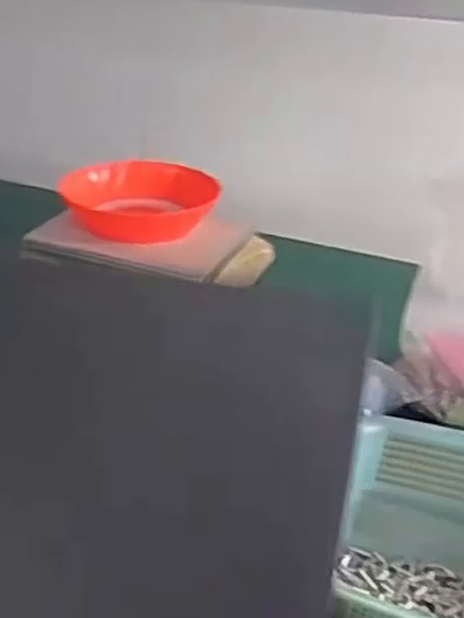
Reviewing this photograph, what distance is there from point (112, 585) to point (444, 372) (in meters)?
0.43

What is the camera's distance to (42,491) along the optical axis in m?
0.72

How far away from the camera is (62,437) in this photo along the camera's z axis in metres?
0.74

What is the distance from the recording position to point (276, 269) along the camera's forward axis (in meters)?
1.20

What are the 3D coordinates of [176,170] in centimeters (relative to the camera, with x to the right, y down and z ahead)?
(-8.4, -18.6, 105.4)

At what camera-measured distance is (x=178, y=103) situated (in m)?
1.49

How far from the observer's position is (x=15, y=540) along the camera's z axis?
2.281 ft

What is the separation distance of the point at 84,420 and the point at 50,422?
3.6cm

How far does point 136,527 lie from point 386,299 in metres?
0.57

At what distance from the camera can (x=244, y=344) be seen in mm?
1233

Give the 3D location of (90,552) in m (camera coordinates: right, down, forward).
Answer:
(-0.146, 0.253, 0.725)

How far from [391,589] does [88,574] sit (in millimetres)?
306

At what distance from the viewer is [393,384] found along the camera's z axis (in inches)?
33.90

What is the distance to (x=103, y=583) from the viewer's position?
72.2 centimetres

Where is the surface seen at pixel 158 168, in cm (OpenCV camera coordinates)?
(-10.8, -18.9, 105.7)

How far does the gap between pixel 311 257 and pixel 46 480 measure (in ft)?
1.98

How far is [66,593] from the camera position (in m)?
0.70
